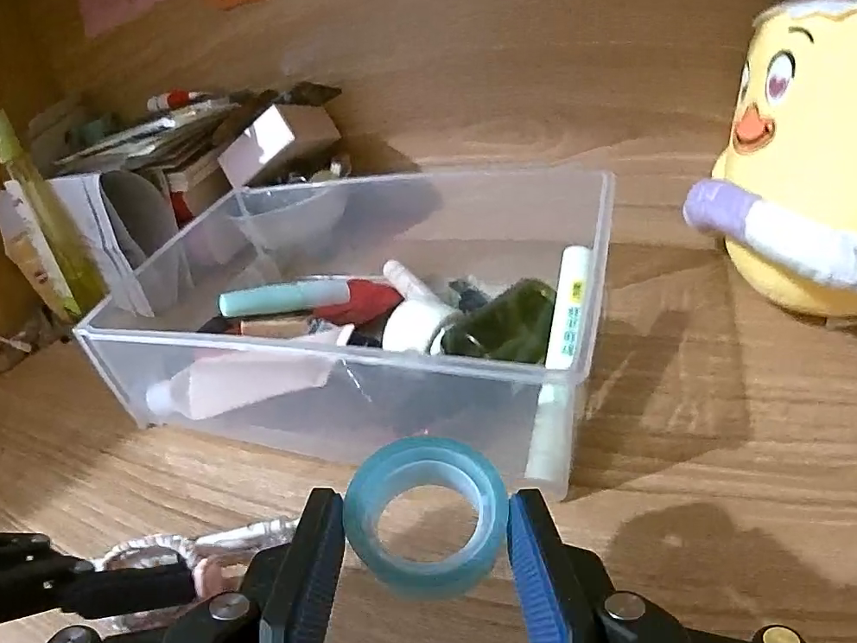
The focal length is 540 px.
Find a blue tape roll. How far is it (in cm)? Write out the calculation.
Location: (418, 461)
Edges: (425, 437), (425, 598)
Size in pixels = 598 - 437 = 161 px
Real size ≈ 3.9 cm
Distance = focal length × real size / size in pixels = 540 × 3.9 / 161 = 13.1 cm
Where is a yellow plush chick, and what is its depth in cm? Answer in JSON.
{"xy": [835, 137], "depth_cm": 16.5}
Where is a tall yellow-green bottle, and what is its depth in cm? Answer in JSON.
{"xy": [82, 277], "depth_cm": 39.9}
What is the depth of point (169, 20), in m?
0.375
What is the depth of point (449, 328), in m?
0.241
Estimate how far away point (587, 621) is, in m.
0.074
